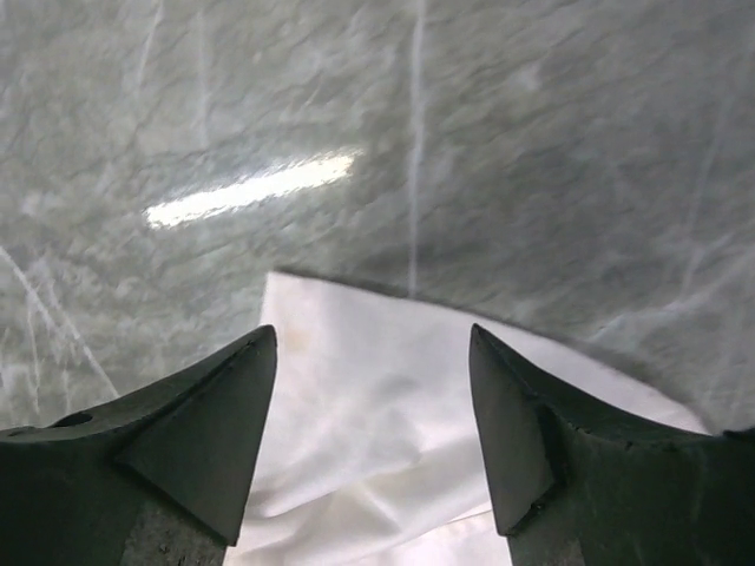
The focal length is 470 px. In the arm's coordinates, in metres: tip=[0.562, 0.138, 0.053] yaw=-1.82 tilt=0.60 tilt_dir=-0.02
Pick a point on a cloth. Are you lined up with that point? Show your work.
Cloth: at (371, 472)
Going straight down, the gripper lands at: (386, 304)
Offset right in the image ≈ -0.008 m
Offset up in the image ≈ -0.082 m
Image right, in the arm's axes = (cos(yaw), sin(yaw)) = (cos(-1.82), sin(-1.82)) = (-0.247, -0.969)
Image up, in the arm's axes = (-sin(yaw), cos(yaw)) = (0.969, -0.247)
Move = offset right × image right + offset up × image up = -0.008 × (-0.247, -0.969) + (-0.082) × (0.969, -0.247) = (-0.077, 0.028) m
Target = tip + move = (0.562, 0.138) + (-0.077, 0.028) = (0.485, 0.166) m
Distance to move = √((-0.077)² + 0.028²) = 0.082 m
Lined up (within 0.02 m)? 0.082 ≥ 0.02, so no
